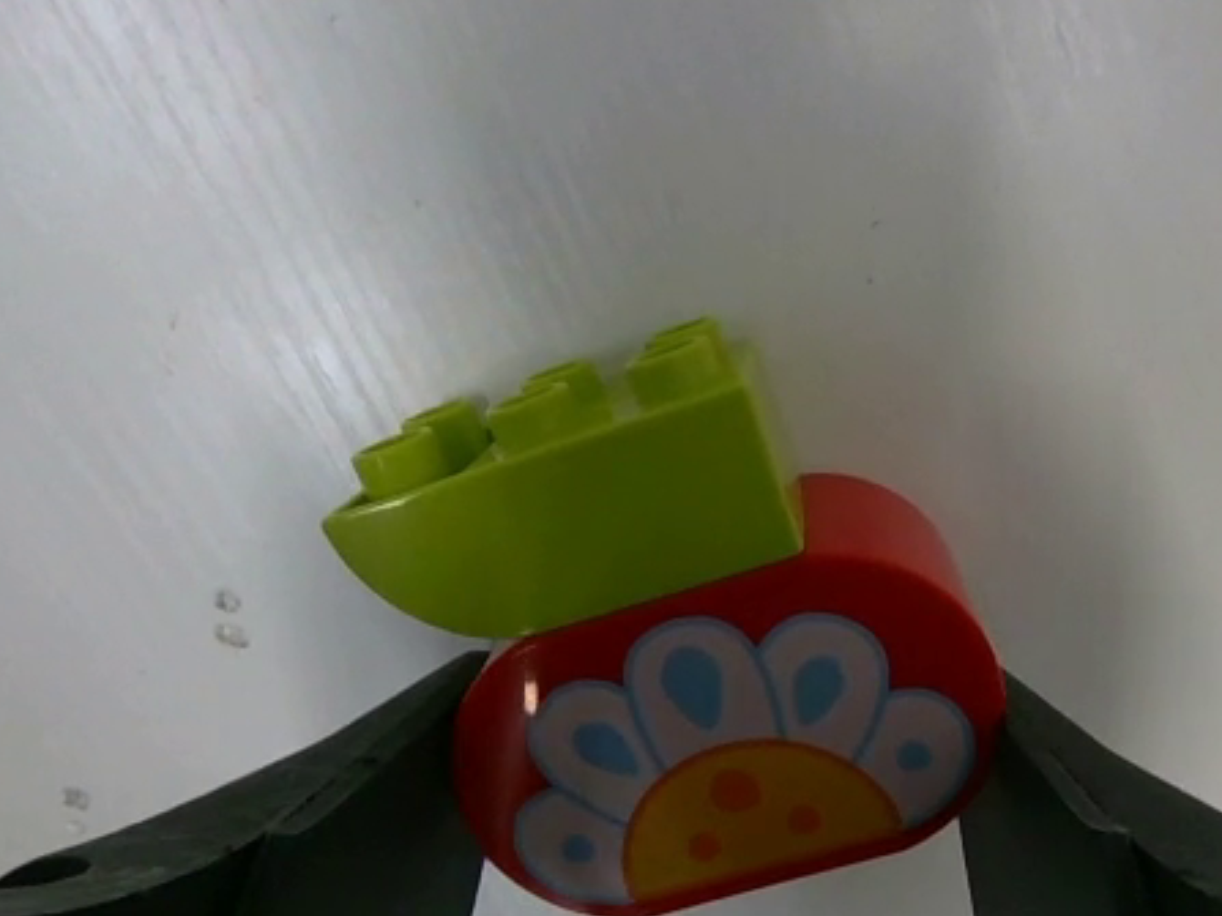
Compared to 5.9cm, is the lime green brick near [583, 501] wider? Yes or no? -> no
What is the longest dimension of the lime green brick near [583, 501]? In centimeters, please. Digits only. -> 4.6
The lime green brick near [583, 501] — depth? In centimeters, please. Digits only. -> 10.8
